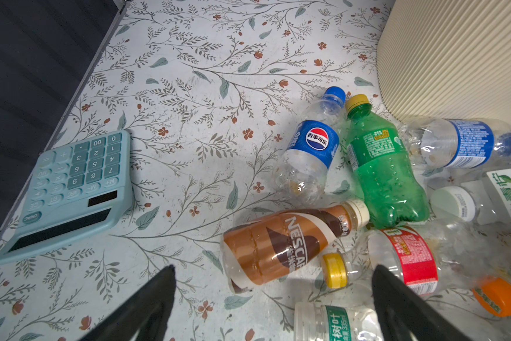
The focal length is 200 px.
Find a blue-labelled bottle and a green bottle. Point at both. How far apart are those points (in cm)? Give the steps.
Blue-labelled bottle: pixel (300, 168), depth ≈ 21.0 cm
Green bottle: pixel (395, 195), depth ≈ 20.6 cm
Gap across the image ≈ 10.1 cm
Depth gap = 21.0 - 20.6 = 0.4 cm
Total distance = √(gap across the image² + depth gap²) = √(10.1² + 0.4²) = 10.1 cm
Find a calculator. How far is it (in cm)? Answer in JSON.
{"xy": [79, 197], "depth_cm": 23.7}
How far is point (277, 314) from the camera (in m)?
0.216
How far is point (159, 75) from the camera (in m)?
0.337
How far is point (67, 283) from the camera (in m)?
0.228
